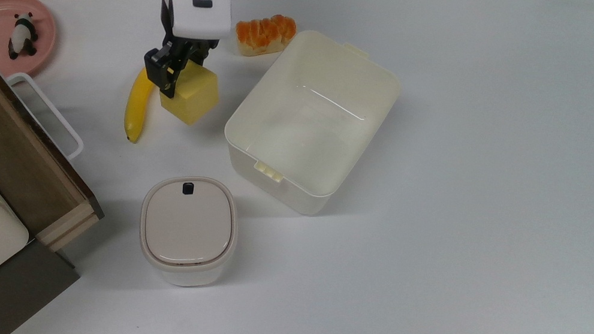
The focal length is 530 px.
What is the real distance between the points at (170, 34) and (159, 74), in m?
0.05
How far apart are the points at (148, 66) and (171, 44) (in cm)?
4.1
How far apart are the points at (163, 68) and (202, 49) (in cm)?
7.7
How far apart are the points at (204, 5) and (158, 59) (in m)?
0.12
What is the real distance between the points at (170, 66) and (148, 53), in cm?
5.0
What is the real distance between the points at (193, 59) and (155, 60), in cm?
12.0
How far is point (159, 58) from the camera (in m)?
0.67
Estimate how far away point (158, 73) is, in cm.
67.7
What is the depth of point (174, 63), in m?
0.71
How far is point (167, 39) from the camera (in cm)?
66.9
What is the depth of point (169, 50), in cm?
67.4
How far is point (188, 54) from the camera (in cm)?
69.3
